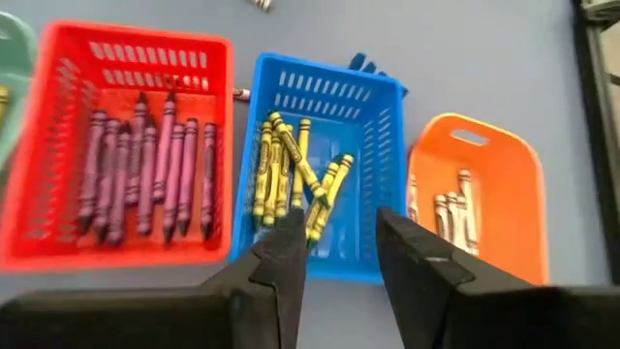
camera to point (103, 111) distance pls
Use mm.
Approx. 234 millimetres
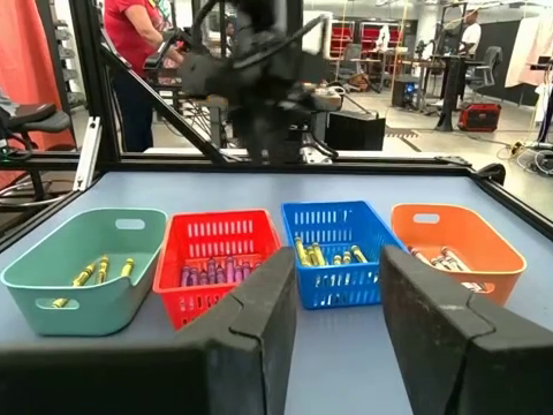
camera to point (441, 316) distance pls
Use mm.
Approx. 66 millimetres
